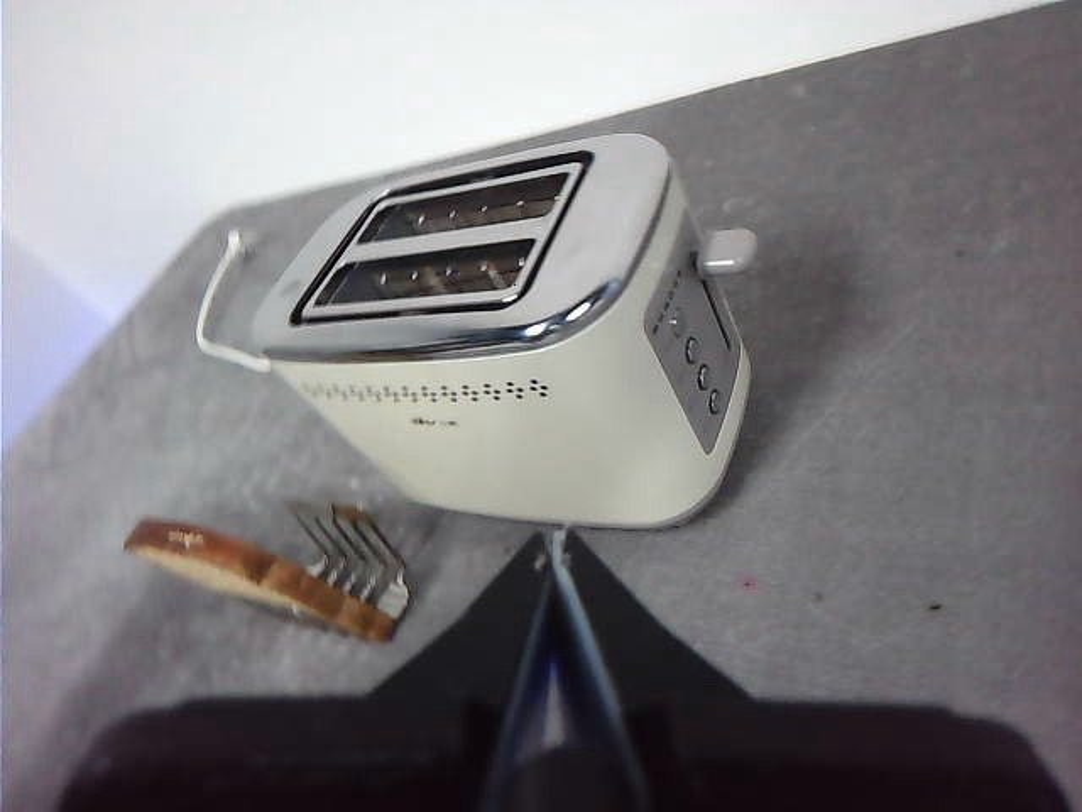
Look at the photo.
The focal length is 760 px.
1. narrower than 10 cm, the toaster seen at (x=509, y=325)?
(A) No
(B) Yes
A
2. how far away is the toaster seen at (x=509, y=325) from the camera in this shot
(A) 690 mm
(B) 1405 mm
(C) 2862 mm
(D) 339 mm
D
